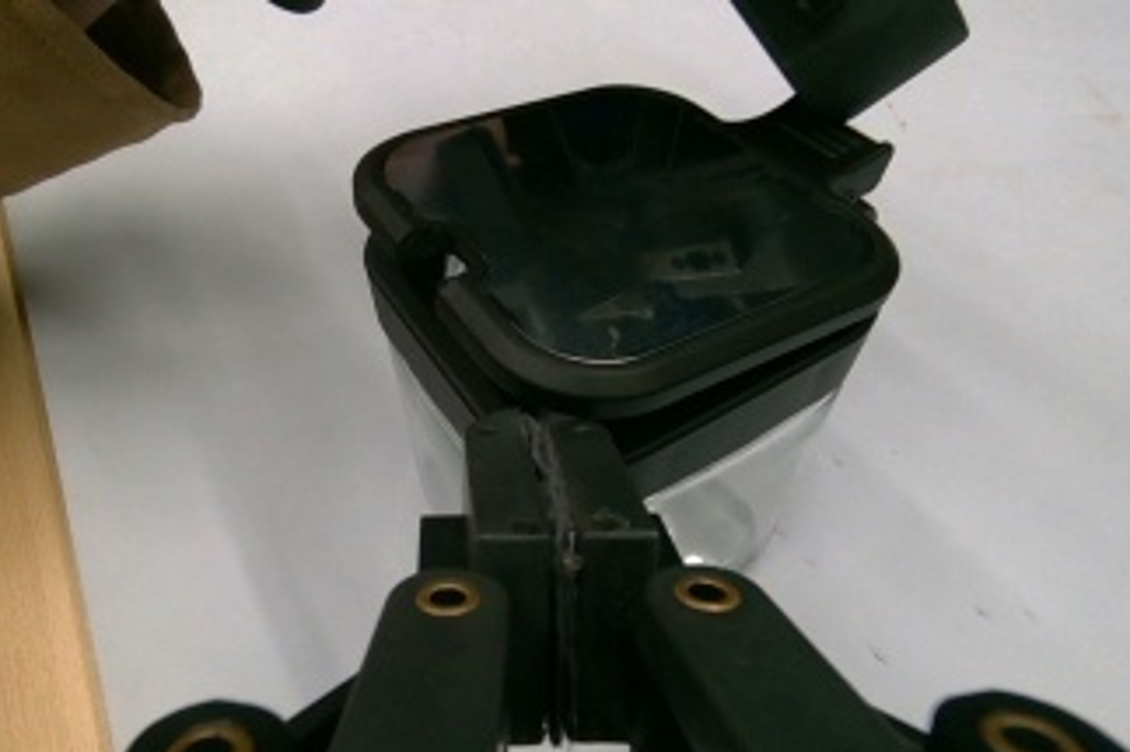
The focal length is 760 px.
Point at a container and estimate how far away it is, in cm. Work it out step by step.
Position in the image: (631, 257)
Endpoints: (356, 189), (885, 292)
Apparent size = sqrt((885 - 356)^2 + (292 - 189)^2) = 539 px
Physical size ≈ 8.9 cm
Distance = focal length * physical size / apparent size = 760 * 8.9 / 539 = 12.5 cm
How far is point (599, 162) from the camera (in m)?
0.139
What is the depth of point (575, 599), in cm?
7.3
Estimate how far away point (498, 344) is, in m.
0.102
